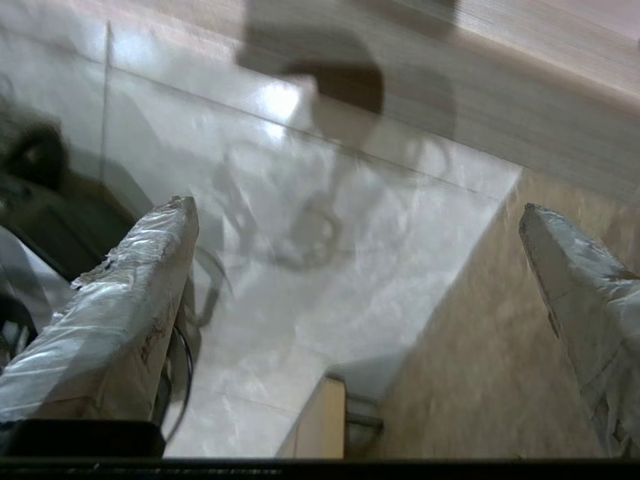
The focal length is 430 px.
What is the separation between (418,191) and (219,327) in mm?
439

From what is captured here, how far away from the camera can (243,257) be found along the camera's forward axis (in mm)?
701

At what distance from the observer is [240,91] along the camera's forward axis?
0.559 metres

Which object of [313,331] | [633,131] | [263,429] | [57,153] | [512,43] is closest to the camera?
[633,131]

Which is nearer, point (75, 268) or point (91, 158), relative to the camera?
point (75, 268)

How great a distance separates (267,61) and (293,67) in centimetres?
3.3

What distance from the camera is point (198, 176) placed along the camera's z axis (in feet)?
2.063

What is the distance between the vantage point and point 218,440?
0.997 metres

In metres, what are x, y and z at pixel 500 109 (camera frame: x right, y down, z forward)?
(0.227, -0.165, 0.538)

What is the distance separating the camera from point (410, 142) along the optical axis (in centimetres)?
57.3

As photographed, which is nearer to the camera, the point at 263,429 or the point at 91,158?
the point at 91,158

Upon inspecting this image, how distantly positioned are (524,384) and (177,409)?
74.6cm

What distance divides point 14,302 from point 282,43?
0.419 meters

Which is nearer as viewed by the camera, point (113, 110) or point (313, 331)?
point (113, 110)

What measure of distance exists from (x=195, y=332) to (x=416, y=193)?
480 millimetres

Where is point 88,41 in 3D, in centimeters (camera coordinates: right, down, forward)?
(-29.0, -24.9, 54.0)

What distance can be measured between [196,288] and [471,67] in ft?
1.787

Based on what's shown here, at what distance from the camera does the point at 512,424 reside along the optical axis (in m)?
0.459

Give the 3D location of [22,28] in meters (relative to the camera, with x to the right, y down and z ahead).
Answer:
(-0.371, -0.264, 0.537)

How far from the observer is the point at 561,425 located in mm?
391

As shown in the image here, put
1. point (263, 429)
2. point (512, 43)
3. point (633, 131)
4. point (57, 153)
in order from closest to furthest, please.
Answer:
point (633, 131), point (512, 43), point (57, 153), point (263, 429)

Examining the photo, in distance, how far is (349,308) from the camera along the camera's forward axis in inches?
29.10

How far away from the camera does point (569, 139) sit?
1.643 ft
